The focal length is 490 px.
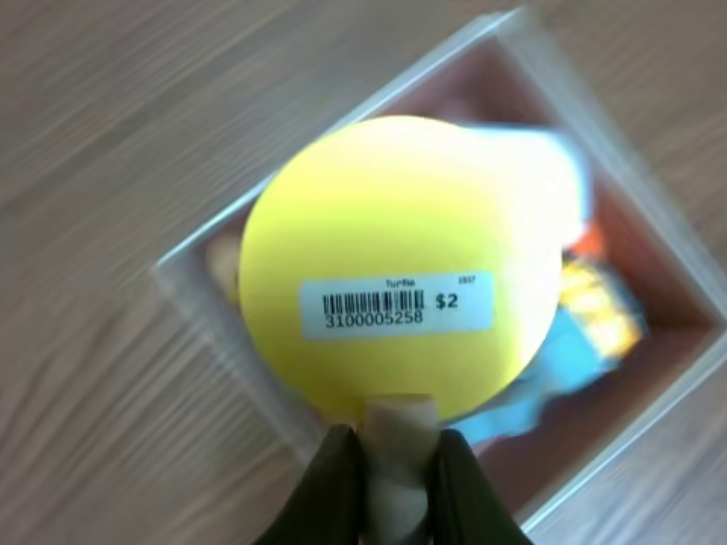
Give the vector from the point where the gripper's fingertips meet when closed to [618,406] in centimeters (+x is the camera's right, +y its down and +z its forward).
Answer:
(13.2, 3.9, 16.0)

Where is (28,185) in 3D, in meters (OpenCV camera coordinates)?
(-0.200, -0.052, 0.309)

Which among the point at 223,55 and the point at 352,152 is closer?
the point at 352,152

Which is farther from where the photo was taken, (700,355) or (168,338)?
(168,338)

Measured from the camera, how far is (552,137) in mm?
255

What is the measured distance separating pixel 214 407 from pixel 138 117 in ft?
0.601

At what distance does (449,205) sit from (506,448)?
0.262 m

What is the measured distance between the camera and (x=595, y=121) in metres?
0.315

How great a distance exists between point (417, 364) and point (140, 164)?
28.1cm

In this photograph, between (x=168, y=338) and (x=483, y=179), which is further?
(x=168, y=338)

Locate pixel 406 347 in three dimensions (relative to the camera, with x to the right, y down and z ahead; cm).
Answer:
(0.7, 1.3, 8.2)

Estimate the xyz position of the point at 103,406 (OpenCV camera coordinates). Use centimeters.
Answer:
(-15.3, 7.9, 30.1)

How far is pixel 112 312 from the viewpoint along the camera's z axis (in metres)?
0.305

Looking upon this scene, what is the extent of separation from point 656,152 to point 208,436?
34.0cm

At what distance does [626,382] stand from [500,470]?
0.292ft

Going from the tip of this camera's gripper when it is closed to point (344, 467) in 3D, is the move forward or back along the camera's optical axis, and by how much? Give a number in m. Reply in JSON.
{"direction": "back", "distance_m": 0.020}

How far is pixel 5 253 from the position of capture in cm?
30.6

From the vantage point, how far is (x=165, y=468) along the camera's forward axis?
0.300 metres

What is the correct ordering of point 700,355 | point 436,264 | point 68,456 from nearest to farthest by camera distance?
point 436,264, point 700,355, point 68,456

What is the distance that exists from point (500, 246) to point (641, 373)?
0.785ft

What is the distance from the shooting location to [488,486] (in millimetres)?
68

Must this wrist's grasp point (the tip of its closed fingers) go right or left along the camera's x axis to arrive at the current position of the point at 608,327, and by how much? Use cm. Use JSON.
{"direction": "right", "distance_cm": 11.7}

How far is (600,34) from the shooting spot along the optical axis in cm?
31.8

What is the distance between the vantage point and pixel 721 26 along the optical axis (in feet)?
1.049

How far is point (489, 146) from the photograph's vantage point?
8.3cm

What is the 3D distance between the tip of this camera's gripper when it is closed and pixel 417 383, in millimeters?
19

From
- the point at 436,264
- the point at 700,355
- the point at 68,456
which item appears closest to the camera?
the point at 436,264
